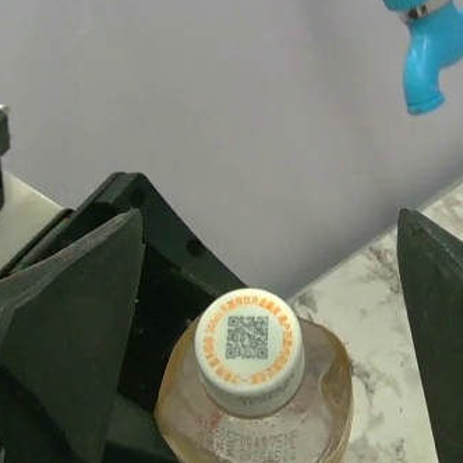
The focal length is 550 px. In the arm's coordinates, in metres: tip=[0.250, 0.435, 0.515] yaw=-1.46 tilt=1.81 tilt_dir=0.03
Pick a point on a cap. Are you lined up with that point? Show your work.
Cap: pixel (250, 352)
Where the gripper would land if lowered vertically: (327, 345)
Offset right in the picture ≈ -0.011 m
Offset up in the picture ≈ -0.025 m
Picture right, in the arm's axes = (cos(yaw), sin(yaw)) = (cos(-1.46), sin(-1.46)) = (0.111, -0.994)
Picture up, in the arm's axes = (-sin(yaw), cos(yaw)) = (0.994, 0.111)
Move = offset right * picture right + offset up * picture up = -0.011 * (0.111, -0.994) + (-0.025) * (0.994, 0.111) = (-0.026, 0.008) m
Target = tip + move = (0.250, 0.435) + (-0.026, 0.008) = (0.224, 0.443) m
Distance to move = sqrt((-0.026)^2 + 0.008^2) = 0.027 m
Lined up (within 0.02 m)? 0.027 >= 0.02, so no
